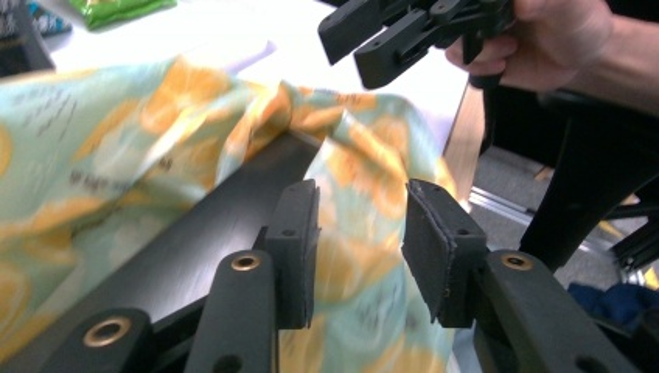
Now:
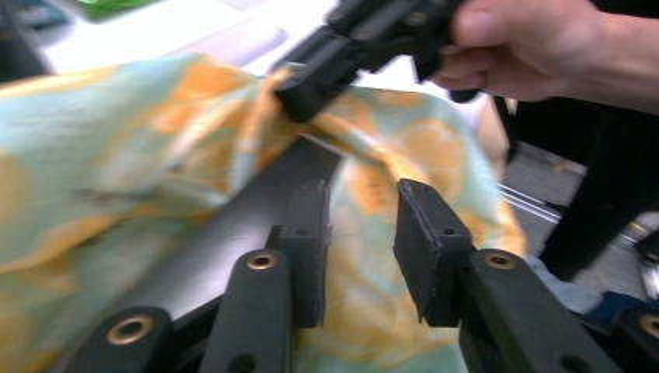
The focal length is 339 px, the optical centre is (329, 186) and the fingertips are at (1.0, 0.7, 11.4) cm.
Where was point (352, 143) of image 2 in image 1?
[340, 142]
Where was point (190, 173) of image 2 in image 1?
[176, 168]
